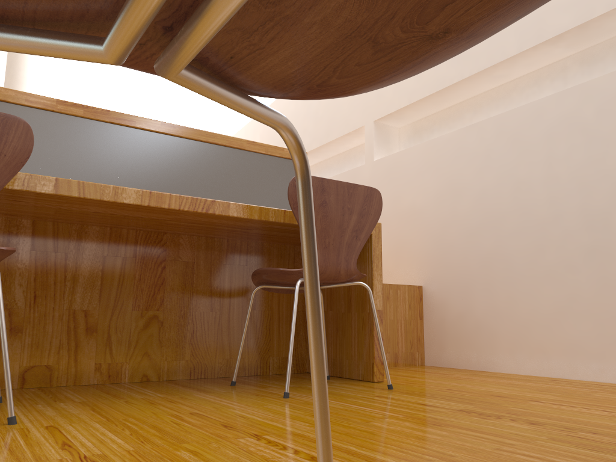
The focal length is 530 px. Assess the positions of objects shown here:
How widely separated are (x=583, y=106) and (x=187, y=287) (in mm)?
1778

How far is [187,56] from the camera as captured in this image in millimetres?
242

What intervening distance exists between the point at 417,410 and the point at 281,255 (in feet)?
3.70

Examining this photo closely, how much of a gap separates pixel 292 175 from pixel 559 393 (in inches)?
55.7

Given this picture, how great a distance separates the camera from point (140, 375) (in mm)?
1948

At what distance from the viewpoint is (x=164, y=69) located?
0.26 m

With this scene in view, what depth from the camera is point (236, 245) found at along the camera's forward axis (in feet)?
7.34

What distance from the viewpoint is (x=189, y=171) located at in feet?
7.27

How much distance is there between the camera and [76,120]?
1.99 metres

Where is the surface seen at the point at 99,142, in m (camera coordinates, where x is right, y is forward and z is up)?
(-0.79, 2.03, 0.34)

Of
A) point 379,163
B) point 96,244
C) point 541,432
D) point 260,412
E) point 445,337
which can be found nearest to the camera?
point 541,432

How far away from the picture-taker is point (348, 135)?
3615 millimetres

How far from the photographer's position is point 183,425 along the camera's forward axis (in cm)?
114

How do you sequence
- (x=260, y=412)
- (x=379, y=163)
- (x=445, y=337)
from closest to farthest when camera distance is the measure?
(x=260, y=412) < (x=445, y=337) < (x=379, y=163)

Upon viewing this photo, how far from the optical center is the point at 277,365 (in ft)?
7.43

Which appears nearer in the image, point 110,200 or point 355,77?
point 355,77

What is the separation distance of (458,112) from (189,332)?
1.97 metres

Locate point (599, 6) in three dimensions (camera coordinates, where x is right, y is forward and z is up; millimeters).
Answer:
(1198, 2192, 921)

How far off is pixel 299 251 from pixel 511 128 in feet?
3.75

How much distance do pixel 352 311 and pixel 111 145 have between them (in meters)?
1.14

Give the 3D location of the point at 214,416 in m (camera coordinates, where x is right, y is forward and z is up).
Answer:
(-0.22, 1.25, -0.44)

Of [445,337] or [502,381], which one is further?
[445,337]

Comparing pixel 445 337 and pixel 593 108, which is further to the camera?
pixel 445 337
